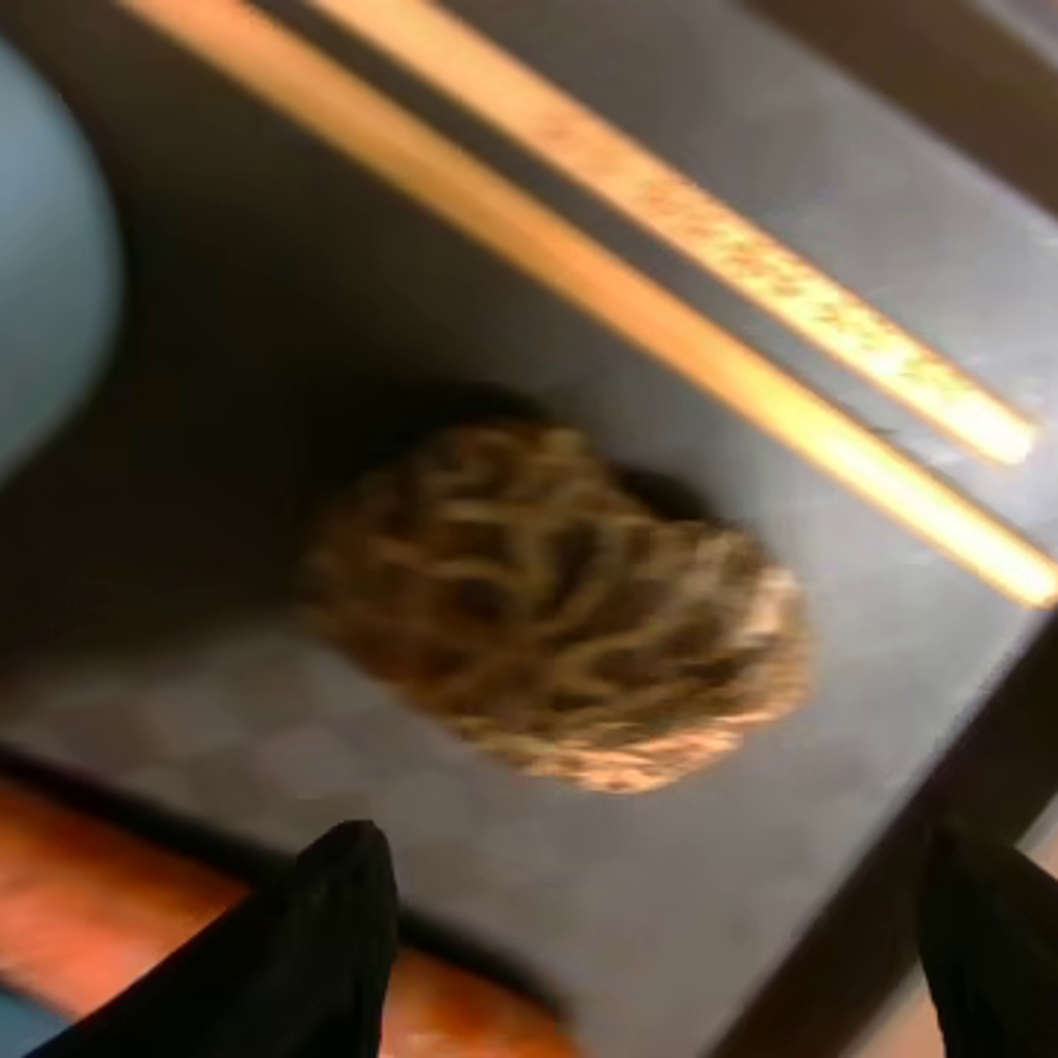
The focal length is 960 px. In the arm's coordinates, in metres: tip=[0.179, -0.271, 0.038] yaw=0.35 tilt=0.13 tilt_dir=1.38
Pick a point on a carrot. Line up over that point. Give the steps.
Carrot: at (39, 891)
Going straight down, the gripper lands at: (635, 739)
Gap right in the image ≈ -0.078 m
Gap up in the image ≈ -0.024 m
Image right, in the arm's axes = (cos(yaw), sin(yaw)) = (cos(0.35), sin(0.35)) = (0.939, 0.343)
Image up, in the arm's axes = (-sin(yaw), cos(yaw)) = (-0.343, 0.939)
Move = gap right · image right + gap up · image up = -0.078 · (0.939, 0.343) + (-0.024) · (-0.343, 0.939) = (-0.065, -0.049) m
New position = tip + move = (0.179, -0.271) + (-0.065, -0.049) = (0.114, -0.320) m
Length of the move = √((-0.065)² + (-0.049)²) = 0.081 m
Lined up before the move (within 0.02 m)? 0.081 ≥ 0.02, so no
